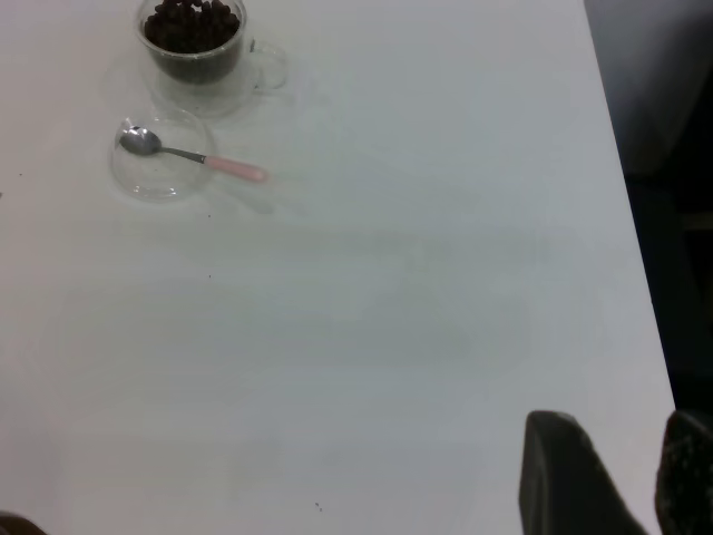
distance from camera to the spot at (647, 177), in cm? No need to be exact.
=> 107 centimetres
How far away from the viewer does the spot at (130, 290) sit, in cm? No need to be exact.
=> 50 centimetres
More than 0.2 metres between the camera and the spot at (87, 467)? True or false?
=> true
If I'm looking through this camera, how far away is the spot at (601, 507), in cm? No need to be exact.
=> 9 centimetres
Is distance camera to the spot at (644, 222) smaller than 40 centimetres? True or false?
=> false
